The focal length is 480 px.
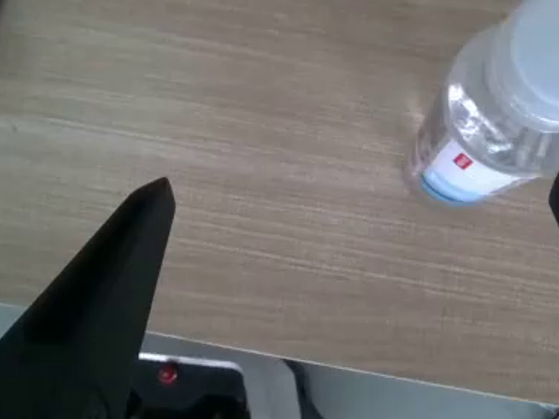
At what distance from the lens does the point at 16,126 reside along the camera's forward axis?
0.369m

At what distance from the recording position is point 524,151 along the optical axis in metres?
0.170

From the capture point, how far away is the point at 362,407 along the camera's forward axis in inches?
40.21

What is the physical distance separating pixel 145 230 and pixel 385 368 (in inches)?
9.77

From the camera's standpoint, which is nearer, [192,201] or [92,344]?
[92,344]

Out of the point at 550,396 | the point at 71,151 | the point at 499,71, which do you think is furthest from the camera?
the point at 71,151

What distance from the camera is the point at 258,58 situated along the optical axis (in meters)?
0.350

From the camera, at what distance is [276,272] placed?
329 mm

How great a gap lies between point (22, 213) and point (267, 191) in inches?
6.99

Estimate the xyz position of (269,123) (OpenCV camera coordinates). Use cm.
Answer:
(-0.6, -6.1, 34.3)

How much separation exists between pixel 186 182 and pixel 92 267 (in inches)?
9.97

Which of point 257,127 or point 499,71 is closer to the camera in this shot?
point 499,71

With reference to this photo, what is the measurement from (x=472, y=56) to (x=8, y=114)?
0.336m

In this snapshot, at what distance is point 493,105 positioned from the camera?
0.524 ft

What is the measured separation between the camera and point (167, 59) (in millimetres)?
359

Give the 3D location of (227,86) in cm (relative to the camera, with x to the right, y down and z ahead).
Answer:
(-3.6, -8.8, 35.0)

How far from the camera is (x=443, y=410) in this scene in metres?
1.000
